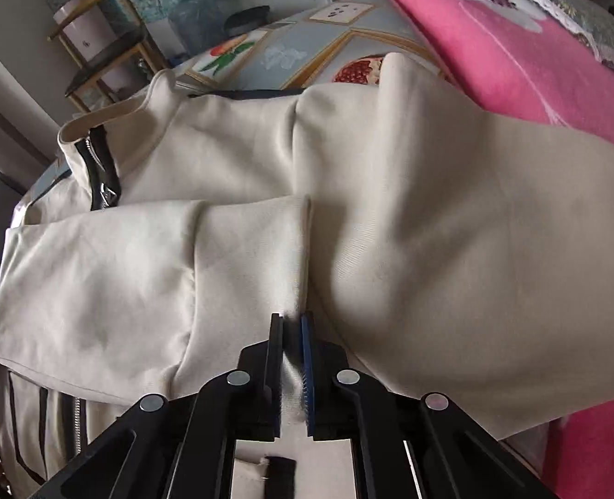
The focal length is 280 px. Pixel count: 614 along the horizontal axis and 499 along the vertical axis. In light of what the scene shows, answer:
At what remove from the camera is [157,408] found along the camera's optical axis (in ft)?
0.195

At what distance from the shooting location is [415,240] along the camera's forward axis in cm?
13.0

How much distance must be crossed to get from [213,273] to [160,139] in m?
0.158

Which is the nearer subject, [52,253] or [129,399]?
[129,399]

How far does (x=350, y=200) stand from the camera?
14.8 centimetres

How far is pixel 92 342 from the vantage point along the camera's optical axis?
14.9cm

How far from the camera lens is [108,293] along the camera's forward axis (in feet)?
0.525

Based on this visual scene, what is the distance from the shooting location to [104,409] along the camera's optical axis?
0.137 metres

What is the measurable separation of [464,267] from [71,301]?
0.263m

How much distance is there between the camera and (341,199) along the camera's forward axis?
15.0cm

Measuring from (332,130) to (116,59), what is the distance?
4.195 ft

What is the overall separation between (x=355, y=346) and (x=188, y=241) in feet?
0.340

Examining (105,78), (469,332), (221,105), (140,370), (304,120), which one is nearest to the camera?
(469,332)

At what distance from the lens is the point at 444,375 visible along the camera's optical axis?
0.110 metres

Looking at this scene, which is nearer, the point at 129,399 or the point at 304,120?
the point at 129,399

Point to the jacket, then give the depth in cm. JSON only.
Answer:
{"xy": [241, 181], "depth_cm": 18.0}

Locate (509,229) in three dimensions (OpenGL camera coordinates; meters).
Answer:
(0.116, 0.012, -0.131)

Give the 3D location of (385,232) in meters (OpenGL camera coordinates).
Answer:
(0.037, 0.008, -0.131)

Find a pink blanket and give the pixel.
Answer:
(517, 43)
